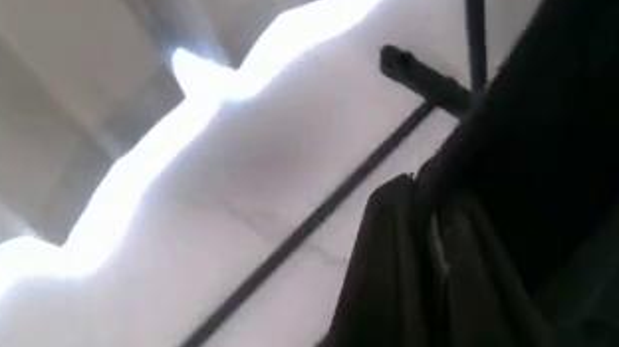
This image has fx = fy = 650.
1. If I'm looking through this camera, how far away is point (147, 304)? (in cm)
86.5
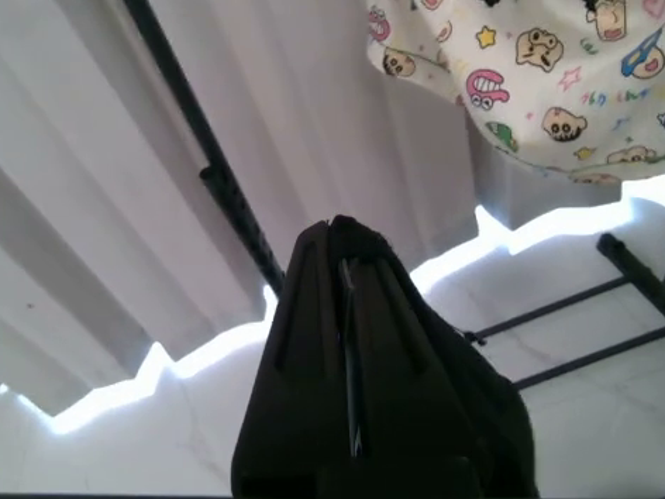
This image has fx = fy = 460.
2. If I'm looking through this camera, how far away is point (619, 97)? (in cm)
49.1
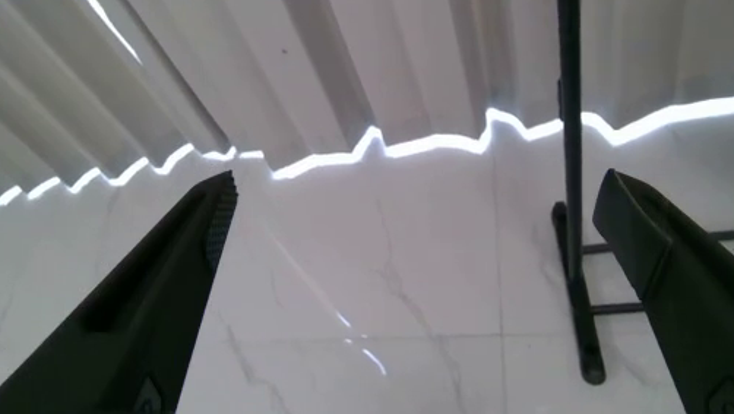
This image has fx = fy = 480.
3. If I'm looking through this camera, how far away is point (687, 108)? (in cm)
107.6
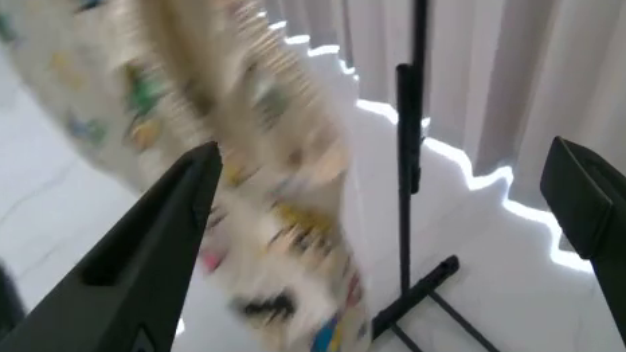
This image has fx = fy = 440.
4. If I'm looking through this camera, how far away is point (0, 187)? (in cm)
174.7
